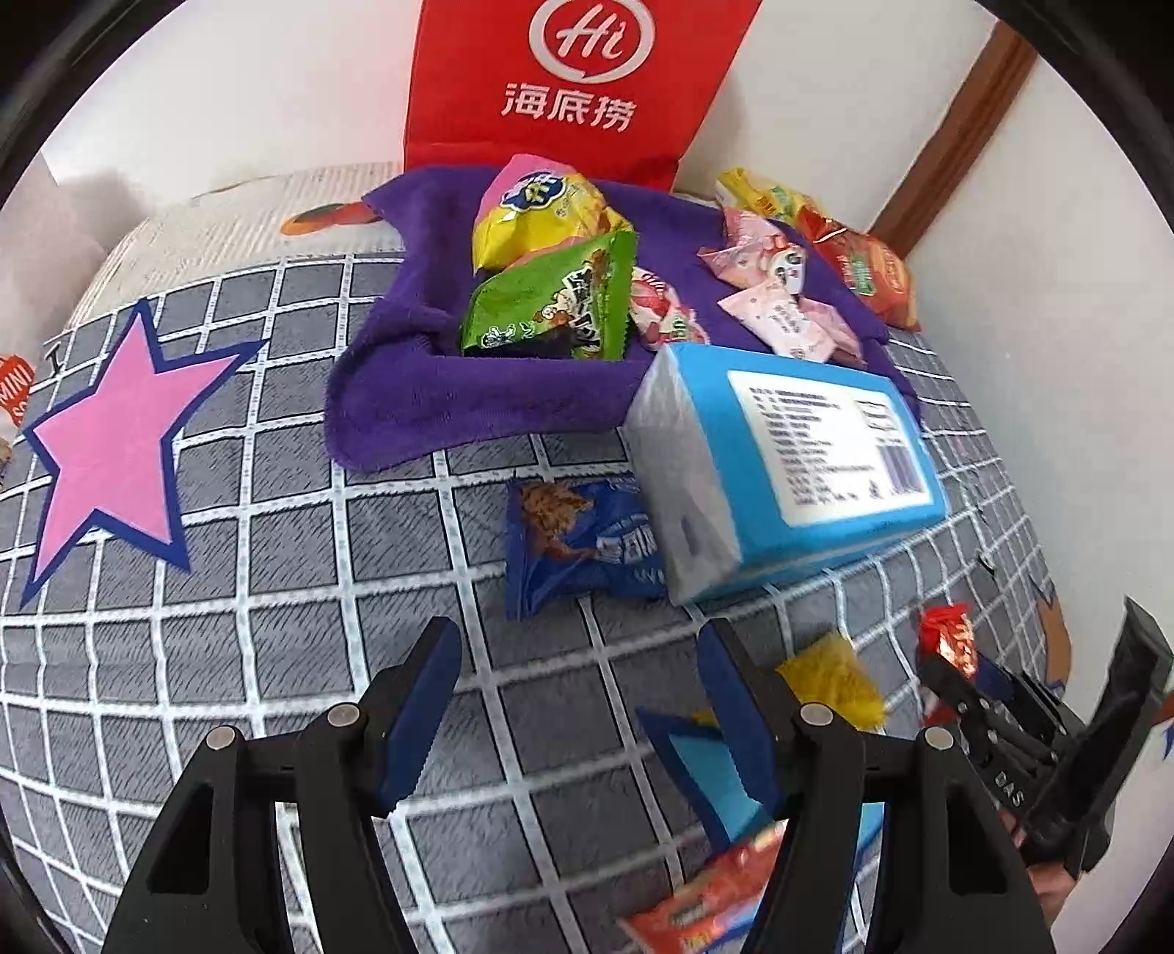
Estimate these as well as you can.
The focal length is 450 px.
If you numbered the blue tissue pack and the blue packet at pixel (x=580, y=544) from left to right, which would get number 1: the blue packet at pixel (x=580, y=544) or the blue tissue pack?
the blue packet

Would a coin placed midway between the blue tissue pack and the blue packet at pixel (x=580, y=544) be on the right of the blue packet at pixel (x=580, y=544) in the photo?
yes

